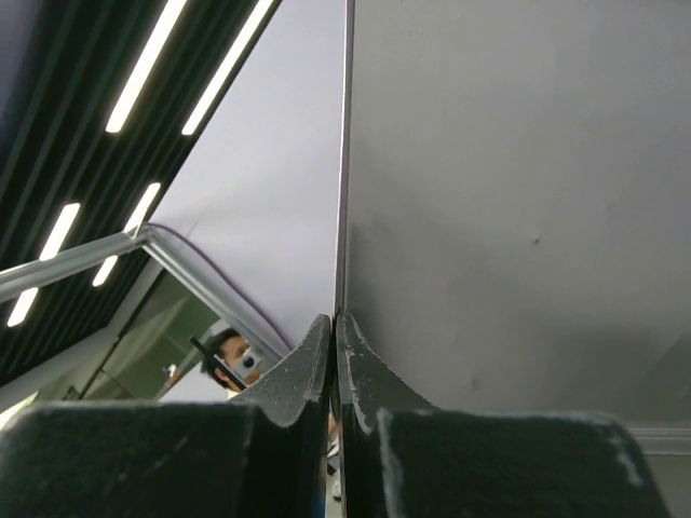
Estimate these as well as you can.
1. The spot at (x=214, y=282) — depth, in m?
Around 0.907 metres.
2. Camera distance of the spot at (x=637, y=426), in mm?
172 millimetres, roughly.
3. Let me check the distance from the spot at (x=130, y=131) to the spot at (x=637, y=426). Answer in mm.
~3253 millimetres
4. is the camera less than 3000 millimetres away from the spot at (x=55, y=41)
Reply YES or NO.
YES
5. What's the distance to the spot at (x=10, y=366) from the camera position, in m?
Estimated at 3.999 metres.
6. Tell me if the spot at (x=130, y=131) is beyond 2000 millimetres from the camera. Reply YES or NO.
YES
